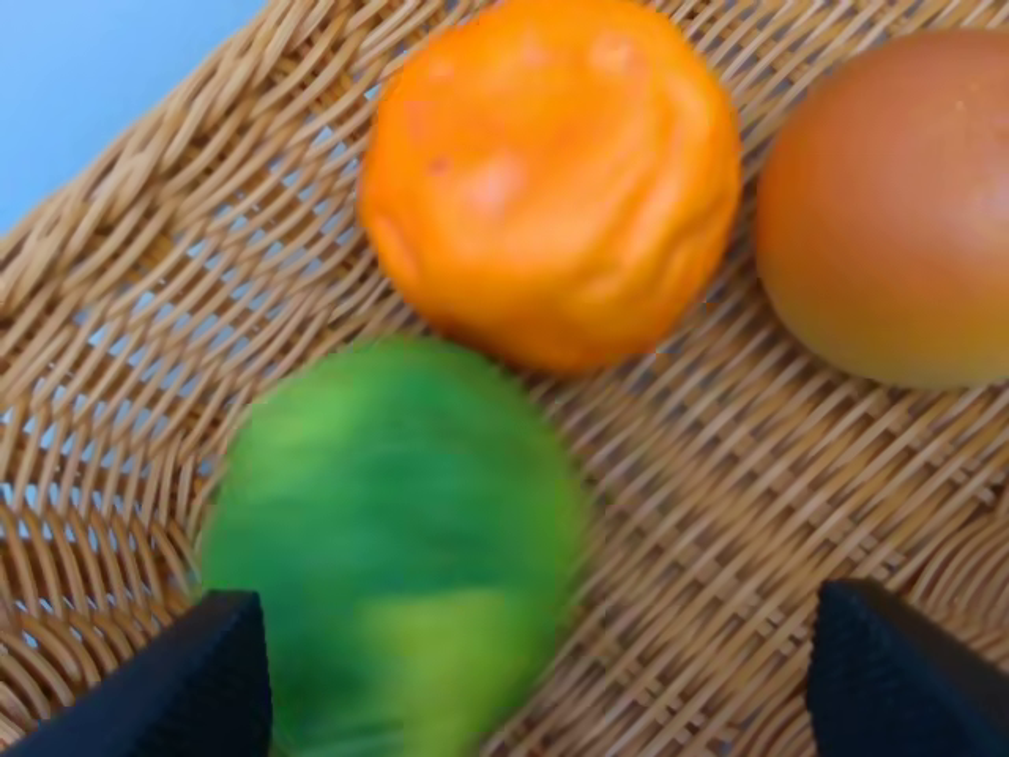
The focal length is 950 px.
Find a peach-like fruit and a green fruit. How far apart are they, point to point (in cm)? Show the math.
Peach-like fruit: at (891, 215), depth ~ 15.3 cm
Green fruit: at (394, 544), depth ~ 13.4 cm
Gap in the image plane ~ 9.1 cm
Depth gap = 15.3 - 13.4 = 1.9 cm
Straight-line distance = sqrt(gap in the image plane**2 + depth gap**2) = sqrt(9.1**2 + 1.9**2) = 9.3 cm
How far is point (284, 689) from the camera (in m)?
0.131
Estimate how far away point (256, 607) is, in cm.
11.6
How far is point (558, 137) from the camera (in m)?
0.160
